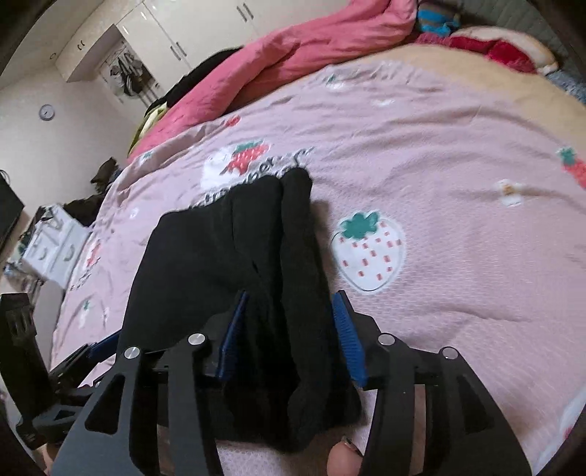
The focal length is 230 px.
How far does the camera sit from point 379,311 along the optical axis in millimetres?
130

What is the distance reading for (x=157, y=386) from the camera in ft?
0.200

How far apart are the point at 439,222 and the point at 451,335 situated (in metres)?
0.086

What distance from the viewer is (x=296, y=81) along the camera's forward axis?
61.7 centimetres

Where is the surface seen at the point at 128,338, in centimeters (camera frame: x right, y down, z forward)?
(-14.8, 8.9, 15.0)

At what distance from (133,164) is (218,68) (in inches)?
17.50

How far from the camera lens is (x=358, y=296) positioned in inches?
5.67

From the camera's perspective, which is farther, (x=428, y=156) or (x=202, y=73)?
(x=202, y=73)

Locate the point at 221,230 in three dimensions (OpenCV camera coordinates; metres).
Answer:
(-0.059, -0.008, 0.184)

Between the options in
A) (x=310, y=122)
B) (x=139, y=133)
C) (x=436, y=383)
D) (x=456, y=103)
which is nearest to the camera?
(x=436, y=383)

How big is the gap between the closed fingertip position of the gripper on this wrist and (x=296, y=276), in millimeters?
16

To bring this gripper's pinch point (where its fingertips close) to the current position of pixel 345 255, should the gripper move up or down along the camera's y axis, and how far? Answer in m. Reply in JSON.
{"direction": "up", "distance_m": 0.025}

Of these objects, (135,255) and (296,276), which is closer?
(296,276)

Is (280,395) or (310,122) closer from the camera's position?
(280,395)

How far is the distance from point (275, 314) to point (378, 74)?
20.08 inches

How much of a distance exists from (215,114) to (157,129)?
319 millimetres

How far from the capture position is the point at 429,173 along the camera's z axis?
6.73 inches

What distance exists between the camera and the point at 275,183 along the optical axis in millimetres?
181

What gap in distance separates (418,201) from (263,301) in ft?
0.474

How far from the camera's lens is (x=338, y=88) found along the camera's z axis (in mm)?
385

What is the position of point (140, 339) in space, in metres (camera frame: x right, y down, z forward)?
(-0.128, 0.084, 0.146)

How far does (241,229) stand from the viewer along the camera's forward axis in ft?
0.555

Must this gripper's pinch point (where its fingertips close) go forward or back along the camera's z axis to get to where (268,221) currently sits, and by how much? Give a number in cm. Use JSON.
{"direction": "forward", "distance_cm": 2.9}

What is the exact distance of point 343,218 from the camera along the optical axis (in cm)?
19.1

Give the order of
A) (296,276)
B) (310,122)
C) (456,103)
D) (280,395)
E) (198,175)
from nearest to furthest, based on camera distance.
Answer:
(280,395) < (296,276) < (456,103) < (310,122) < (198,175)

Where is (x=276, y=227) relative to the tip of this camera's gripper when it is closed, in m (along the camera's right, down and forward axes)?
(-0.011, -0.046, 0.027)

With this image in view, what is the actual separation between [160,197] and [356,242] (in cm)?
43.9
